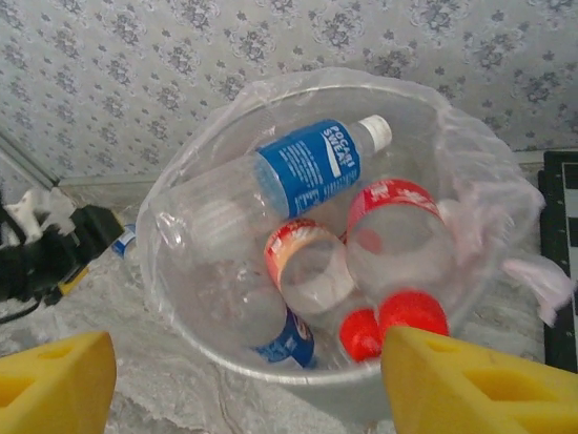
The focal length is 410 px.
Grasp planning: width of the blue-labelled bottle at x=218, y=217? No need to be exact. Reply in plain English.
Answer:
Approximately 61 mm.
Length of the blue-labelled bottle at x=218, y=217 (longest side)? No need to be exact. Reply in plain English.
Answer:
Around 207 mm, longest side.
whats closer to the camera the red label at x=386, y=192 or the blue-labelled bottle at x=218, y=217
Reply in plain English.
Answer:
The red label is the nearer one.
